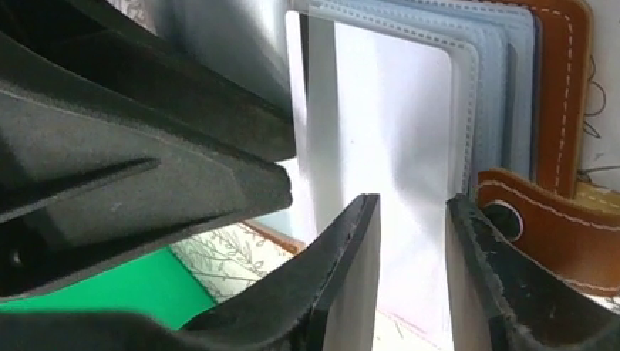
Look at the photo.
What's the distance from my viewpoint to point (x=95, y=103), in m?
0.160 metres
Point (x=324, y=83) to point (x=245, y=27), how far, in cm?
3.6 centimetres
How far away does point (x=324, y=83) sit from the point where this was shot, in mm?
168 millimetres
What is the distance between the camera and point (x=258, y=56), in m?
0.190 metres
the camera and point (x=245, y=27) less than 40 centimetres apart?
Yes
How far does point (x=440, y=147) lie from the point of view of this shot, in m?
0.147 metres
